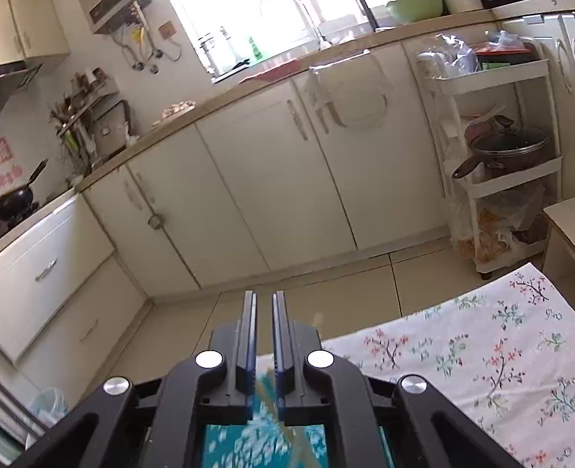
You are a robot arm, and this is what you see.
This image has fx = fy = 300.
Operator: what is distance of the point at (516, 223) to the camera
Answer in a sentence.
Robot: The range from the camera to the point at (516, 223) is 71.0 centimetres.
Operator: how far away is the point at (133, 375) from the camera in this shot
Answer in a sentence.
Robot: Relative to the camera, the point at (133, 375) sits at a depth of 104.3 centimetres.
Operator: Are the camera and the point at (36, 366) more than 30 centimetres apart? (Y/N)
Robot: Y
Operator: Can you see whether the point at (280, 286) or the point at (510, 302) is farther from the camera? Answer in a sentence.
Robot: Of the point at (280, 286) and the point at (510, 302), the more remote from the camera is the point at (280, 286).
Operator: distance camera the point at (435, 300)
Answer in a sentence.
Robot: The distance between the lens and the point at (435, 300) is 84.9 centimetres.
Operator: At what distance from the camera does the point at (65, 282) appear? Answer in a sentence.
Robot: The image puts the point at (65, 282) at a depth of 96.8 centimetres.
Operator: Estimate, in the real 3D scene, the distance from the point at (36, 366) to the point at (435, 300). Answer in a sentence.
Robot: From the point at (36, 366) to the point at (435, 300) it is 145.1 centimetres.
